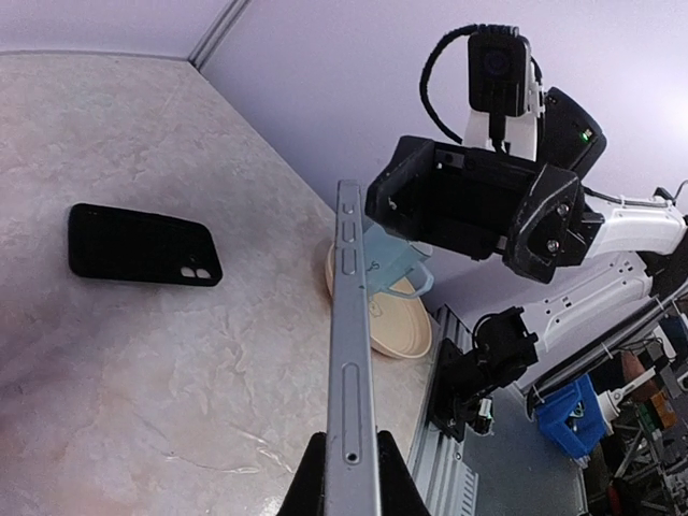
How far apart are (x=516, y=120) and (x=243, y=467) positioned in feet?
1.017

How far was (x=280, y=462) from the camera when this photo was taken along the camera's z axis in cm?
27.9

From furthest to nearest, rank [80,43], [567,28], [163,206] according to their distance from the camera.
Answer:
[567,28] → [80,43] → [163,206]

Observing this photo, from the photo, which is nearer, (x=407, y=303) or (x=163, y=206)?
(x=163, y=206)

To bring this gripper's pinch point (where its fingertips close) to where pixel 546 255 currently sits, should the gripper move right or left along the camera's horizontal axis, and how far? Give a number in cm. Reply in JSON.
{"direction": "right", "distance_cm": 10.9}

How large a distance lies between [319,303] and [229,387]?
0.186 m

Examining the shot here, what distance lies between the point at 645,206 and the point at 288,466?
1.422ft

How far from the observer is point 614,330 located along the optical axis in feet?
2.067

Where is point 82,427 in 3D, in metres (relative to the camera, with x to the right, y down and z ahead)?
(-0.170, 0.109, 0.188)

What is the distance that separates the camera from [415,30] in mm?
576

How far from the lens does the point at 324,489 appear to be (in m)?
0.067

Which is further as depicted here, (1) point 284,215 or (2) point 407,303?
(2) point 407,303

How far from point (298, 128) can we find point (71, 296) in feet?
1.830

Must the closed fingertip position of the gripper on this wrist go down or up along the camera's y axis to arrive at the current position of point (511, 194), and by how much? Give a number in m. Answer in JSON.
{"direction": "up", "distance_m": 0.088}

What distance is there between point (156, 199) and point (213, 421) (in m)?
0.240

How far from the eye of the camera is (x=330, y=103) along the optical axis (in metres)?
0.669

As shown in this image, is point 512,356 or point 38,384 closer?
point 38,384

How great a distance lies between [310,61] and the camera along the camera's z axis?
654 mm

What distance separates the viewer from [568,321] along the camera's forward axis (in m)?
0.449

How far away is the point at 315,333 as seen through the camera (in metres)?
0.419

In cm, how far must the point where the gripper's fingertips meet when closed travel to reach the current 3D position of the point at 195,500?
19.4

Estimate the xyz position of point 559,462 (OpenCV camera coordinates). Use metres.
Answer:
(0.460, 0.438, 0.644)

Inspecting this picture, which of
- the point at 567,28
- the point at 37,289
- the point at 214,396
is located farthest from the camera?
the point at 567,28

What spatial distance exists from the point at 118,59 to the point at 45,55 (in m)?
0.138

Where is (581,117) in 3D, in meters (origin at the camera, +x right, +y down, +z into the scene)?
(0.184, -0.110, 0.244)

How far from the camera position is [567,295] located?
465 mm

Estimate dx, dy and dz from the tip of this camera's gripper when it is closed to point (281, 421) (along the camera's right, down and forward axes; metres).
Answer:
(-0.057, 0.092, 0.215)
